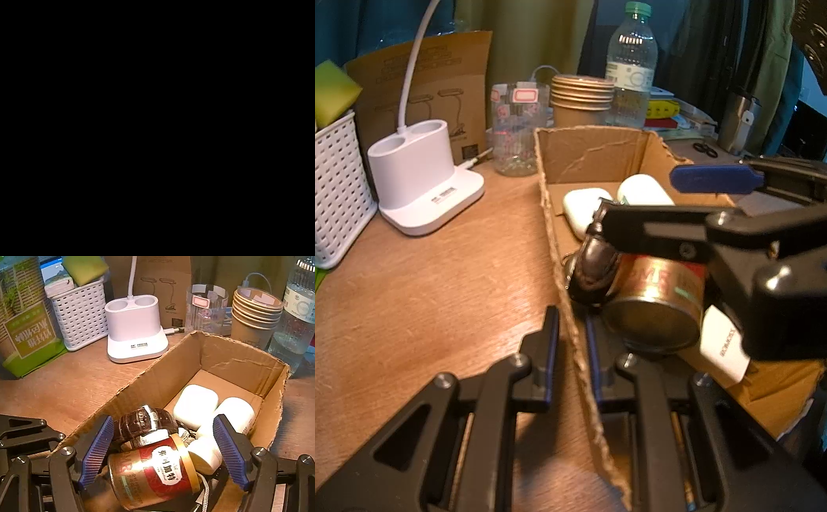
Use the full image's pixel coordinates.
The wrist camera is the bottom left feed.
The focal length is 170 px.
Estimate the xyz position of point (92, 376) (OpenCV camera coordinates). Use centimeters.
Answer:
(-10.2, -1.1, 25.8)

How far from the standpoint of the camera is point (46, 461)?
7.1 centimetres

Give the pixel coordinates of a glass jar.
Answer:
[205, 307]

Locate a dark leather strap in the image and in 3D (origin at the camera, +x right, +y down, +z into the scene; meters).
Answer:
[143,425], at (-0.011, 0.033, 0.134)

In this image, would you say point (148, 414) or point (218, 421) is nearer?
point (218, 421)

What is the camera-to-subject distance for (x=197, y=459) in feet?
0.42

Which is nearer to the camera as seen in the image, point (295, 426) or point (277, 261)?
point (295, 426)

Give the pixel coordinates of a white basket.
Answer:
[81,318]

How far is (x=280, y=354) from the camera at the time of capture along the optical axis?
0.21m

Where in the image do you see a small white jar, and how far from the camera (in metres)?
(205, 454), 0.124 metres

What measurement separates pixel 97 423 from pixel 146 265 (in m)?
0.26

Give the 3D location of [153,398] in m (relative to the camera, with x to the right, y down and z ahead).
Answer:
(-0.005, 0.016, 0.190)

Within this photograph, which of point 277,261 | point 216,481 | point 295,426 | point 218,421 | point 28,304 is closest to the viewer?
point 218,421

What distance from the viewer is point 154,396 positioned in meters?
0.19

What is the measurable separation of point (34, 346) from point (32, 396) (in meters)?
0.09

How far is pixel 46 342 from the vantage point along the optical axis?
0.842ft

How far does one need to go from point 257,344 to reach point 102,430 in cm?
22.0

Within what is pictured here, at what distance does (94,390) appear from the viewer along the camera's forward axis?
9.44 inches

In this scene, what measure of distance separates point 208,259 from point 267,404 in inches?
12.46

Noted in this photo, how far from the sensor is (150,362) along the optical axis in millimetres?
272

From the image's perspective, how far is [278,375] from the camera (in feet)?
0.55

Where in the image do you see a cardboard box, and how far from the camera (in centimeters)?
(239, 358), 19.7 centimeters

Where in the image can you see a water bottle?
[301,299]
